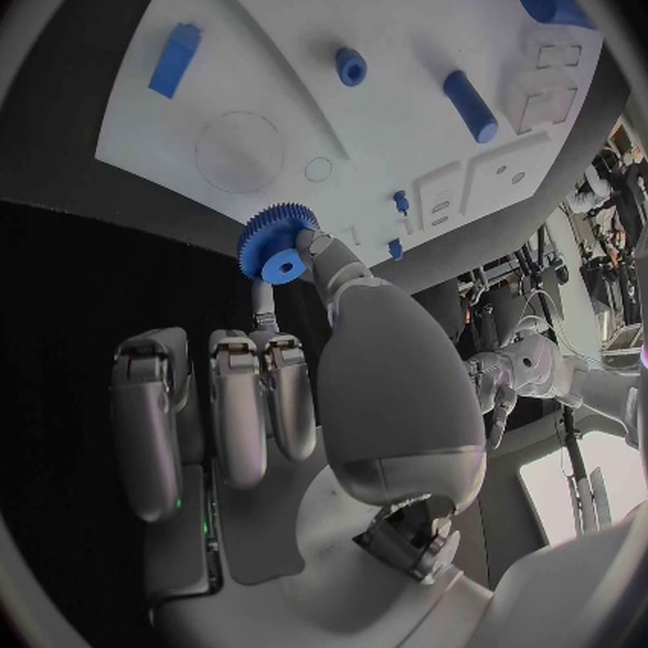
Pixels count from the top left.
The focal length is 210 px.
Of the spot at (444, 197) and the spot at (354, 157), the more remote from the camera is the spot at (444, 197).
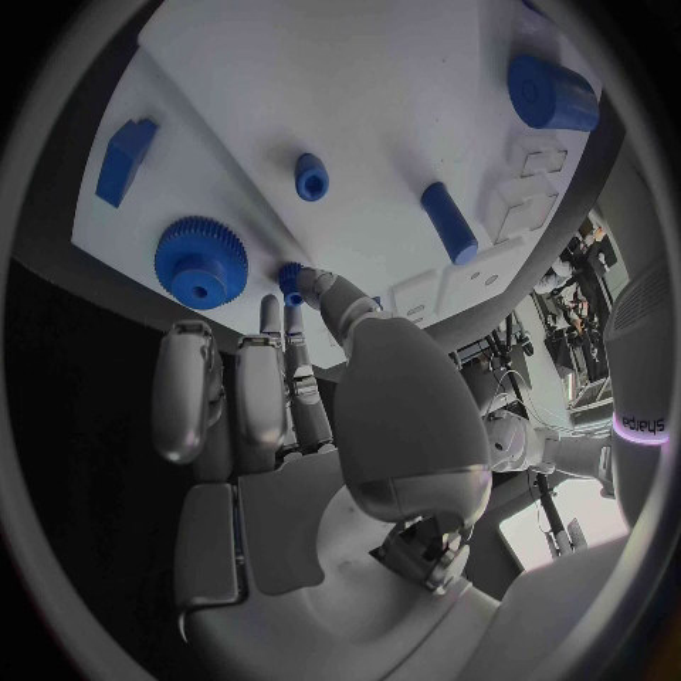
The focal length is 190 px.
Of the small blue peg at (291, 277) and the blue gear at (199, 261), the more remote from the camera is the small blue peg.
